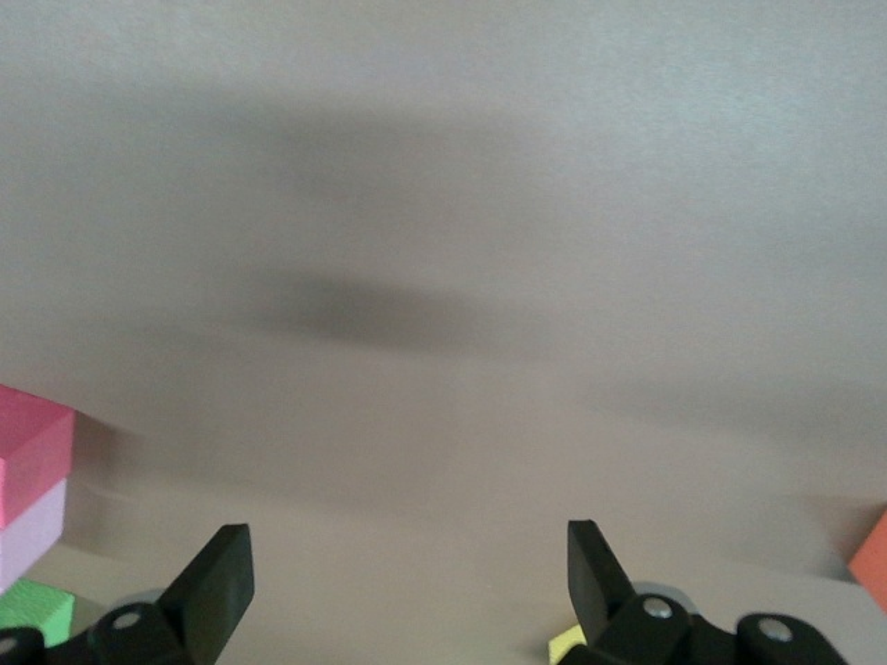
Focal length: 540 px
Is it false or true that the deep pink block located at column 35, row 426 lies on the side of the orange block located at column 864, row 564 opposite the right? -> true
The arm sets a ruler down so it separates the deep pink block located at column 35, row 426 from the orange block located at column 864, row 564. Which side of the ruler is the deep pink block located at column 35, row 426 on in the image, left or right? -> left
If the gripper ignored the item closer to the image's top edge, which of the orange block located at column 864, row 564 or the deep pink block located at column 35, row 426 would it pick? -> the orange block
